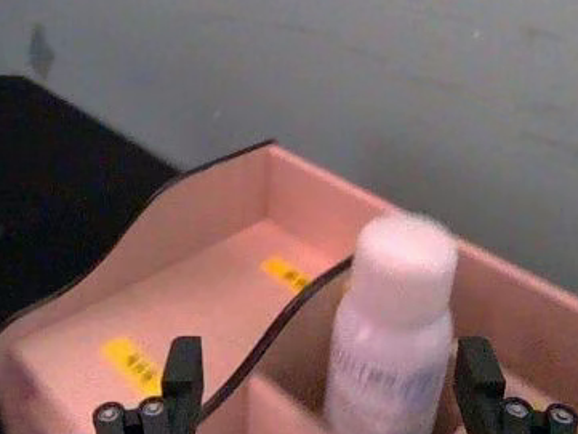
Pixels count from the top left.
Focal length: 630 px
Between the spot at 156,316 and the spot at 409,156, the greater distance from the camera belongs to the spot at 409,156.
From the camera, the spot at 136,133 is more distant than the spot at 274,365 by 39.8 centimetres.
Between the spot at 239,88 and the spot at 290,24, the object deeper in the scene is the spot at 239,88.
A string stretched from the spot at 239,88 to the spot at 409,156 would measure 17.6 centimetres.
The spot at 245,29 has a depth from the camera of 50.5 centimetres.
